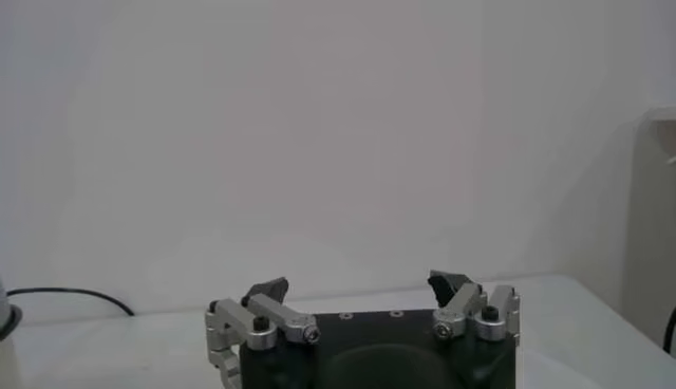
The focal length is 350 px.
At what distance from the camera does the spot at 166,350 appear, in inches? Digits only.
18.8
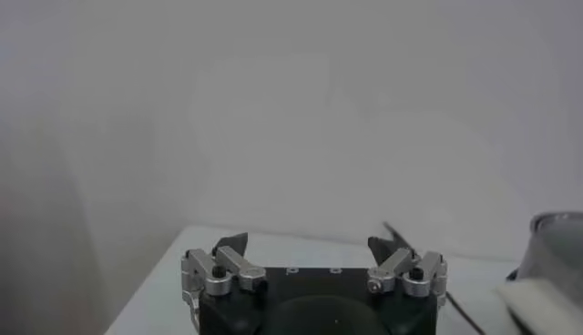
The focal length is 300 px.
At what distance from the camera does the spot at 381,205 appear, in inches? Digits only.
23.5
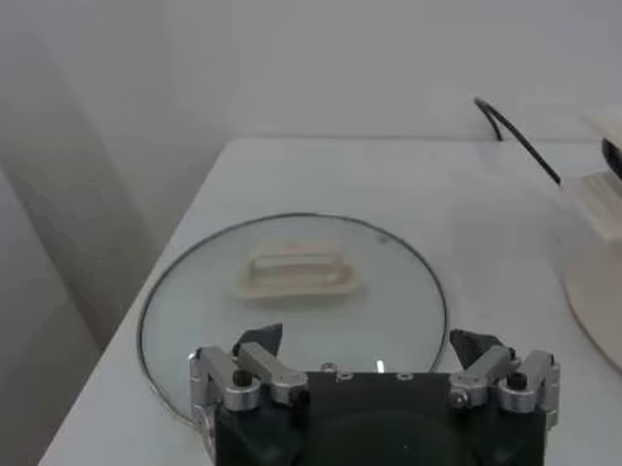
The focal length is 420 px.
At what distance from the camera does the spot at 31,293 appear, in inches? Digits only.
26.9
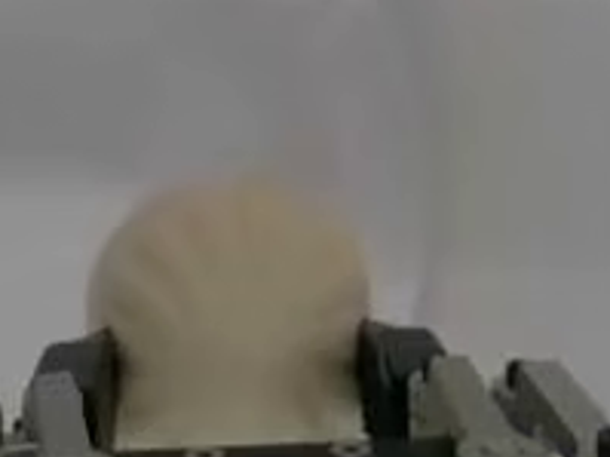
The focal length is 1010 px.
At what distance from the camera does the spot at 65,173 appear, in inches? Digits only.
16.2
